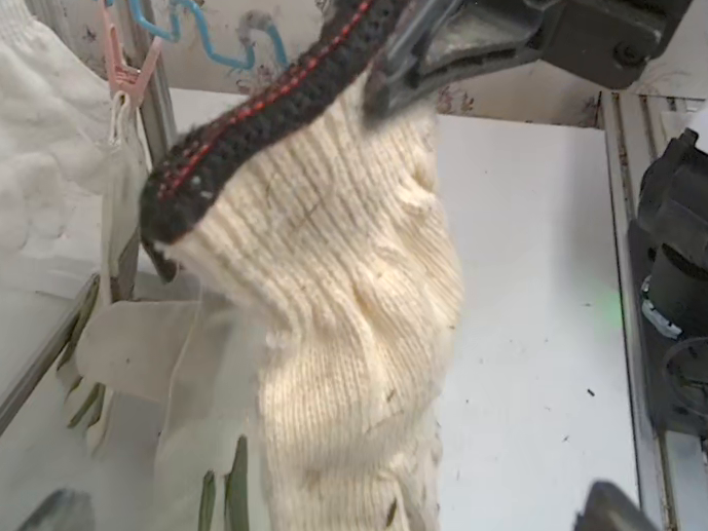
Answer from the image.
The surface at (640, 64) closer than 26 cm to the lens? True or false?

True

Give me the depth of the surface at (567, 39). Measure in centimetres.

I'd estimate 16.9 cm.

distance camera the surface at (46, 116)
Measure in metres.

The camera is 0.522 m from the surface at (46, 116).

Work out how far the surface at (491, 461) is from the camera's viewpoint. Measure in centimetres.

49.8 cm or so.

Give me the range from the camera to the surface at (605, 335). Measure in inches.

Close to 22.4 in.

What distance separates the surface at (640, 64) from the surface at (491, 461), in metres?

I'd say 0.372 m.

